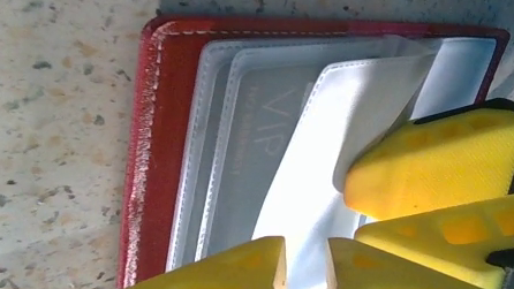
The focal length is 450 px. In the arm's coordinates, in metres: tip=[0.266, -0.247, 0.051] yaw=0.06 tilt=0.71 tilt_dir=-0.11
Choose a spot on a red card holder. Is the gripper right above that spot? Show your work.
Red card holder: at (173, 39)
Going straight down, the gripper lands at: (224, 178)
Gap right in the image ≈ -0.007 m
Gap up in the image ≈ 0.039 m
Image right, in the arm's axes = (cos(yaw), sin(yaw)) = (cos(0.06), sin(0.06)) = (0.998, 0.060)
Image up, in the arm's axes = (-sin(yaw), cos(yaw)) = (-0.060, 0.998)
Move = gap right · image right + gap up · image up = -0.007 · (0.998, 0.060) + 0.039 · (-0.060, 0.998) = (-0.009, 0.039) m
Goal = tip + move = (0.266, -0.247) + (-0.009, 0.039) = (0.257, -0.208) m
Distance to move = √((-0.009)² + 0.039²) = 0.040 m
Lined up (within 0.02 m)? 0.040 ≥ 0.02, so no
